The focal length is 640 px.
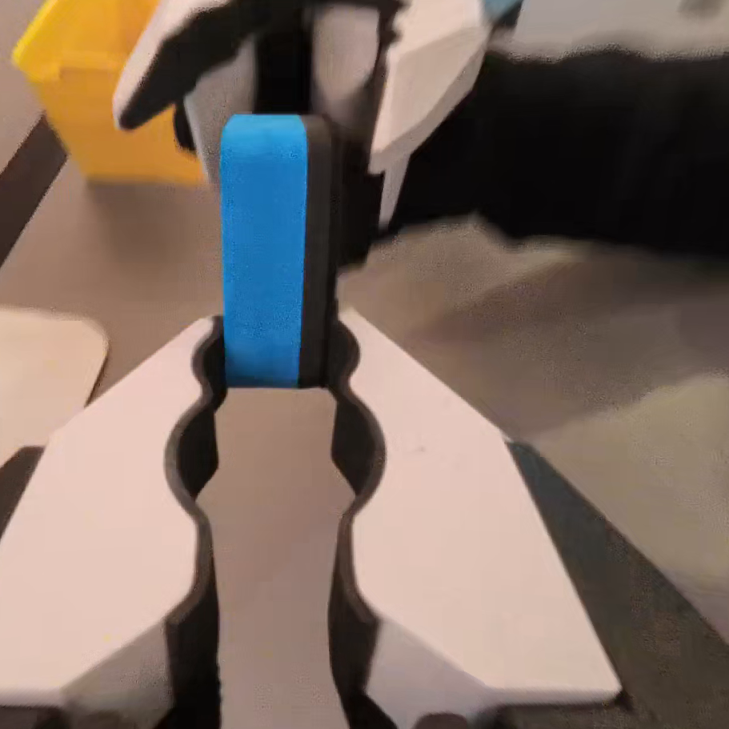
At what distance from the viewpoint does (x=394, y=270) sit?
0.43 m

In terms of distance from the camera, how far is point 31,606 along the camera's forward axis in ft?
0.21

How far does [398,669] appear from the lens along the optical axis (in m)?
0.07

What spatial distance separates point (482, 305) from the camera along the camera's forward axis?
41.0 centimetres

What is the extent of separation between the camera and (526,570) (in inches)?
3.05

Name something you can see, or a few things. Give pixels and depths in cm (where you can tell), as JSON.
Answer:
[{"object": "grey table", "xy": [633, 488], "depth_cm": 34.2}, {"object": "yellow bin", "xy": [109, 64]}, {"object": "white stand", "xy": [23, 365], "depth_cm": 36.5}]
